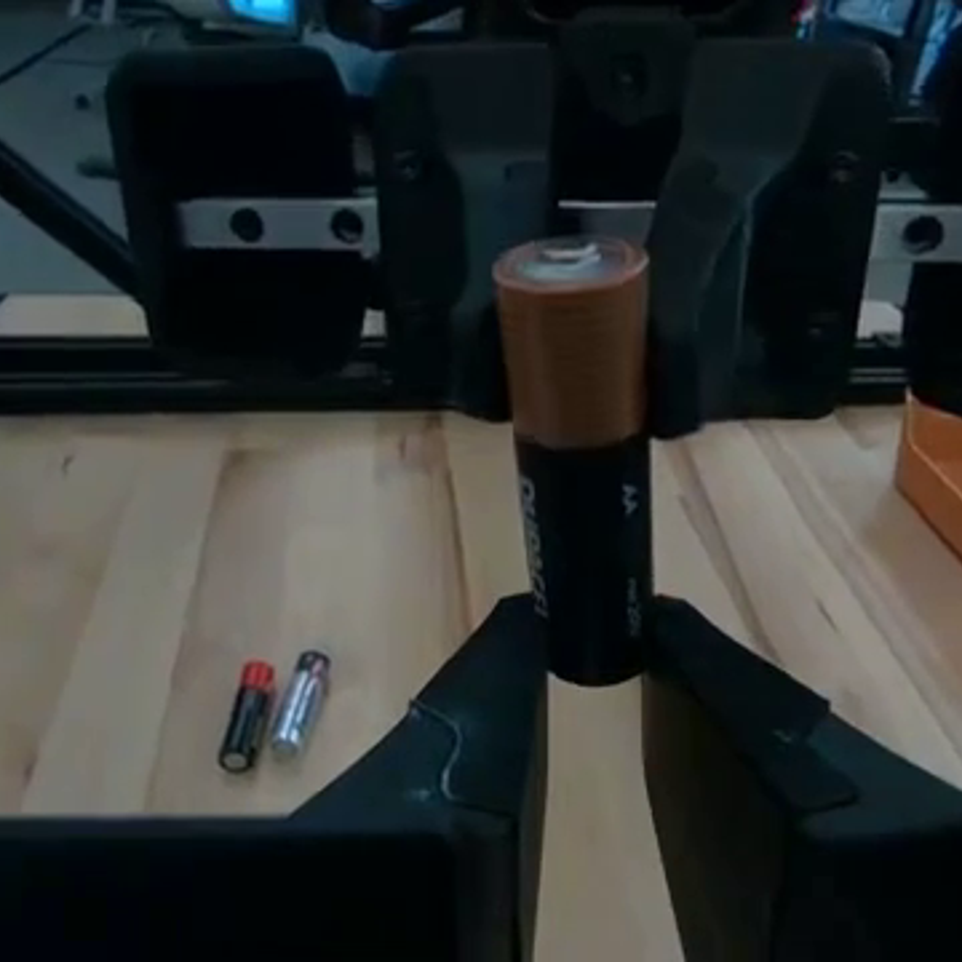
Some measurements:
The estimated length of the black-and-copper AA battery located at (573,279) is 49 mm.
Seen from the camera, the black-and-copper AA battery located at (573,279) lies at a depth of 85 mm.
From the image, the width of the black-and-copper AA battery located at (573,279) is estimated at 14 mm.
The range from the camera to the silver battery located at (297,709) is 359 mm.
